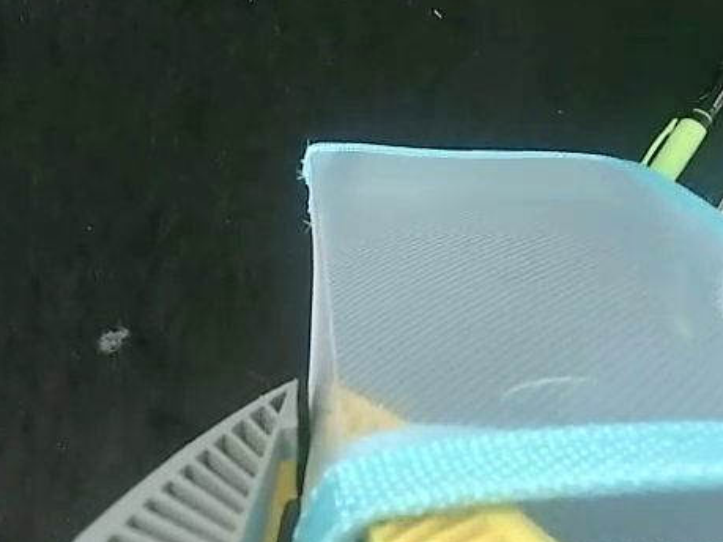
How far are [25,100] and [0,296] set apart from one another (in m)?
0.093

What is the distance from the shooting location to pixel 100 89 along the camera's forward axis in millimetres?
345

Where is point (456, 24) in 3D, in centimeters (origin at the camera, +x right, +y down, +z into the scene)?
(4.8, -12.5, 36.9)

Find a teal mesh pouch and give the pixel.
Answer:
(555, 295)

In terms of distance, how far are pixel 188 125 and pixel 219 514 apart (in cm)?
27.1

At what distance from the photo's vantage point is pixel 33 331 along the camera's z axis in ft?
1.030

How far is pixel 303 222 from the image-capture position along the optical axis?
1.100 ft

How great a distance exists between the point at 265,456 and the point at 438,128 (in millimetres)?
264

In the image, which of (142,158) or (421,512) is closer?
(421,512)

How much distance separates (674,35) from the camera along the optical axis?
0.378m

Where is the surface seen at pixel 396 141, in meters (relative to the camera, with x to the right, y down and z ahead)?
(0.017, -0.063, 0.350)

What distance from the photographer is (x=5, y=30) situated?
350 millimetres

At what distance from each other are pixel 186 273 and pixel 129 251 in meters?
0.027

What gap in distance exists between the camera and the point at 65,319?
0.316 m

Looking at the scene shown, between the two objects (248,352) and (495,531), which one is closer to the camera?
(495,531)

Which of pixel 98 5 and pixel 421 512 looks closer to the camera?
pixel 421 512

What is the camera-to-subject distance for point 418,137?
1.152 feet

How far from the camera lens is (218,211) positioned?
0.334 metres
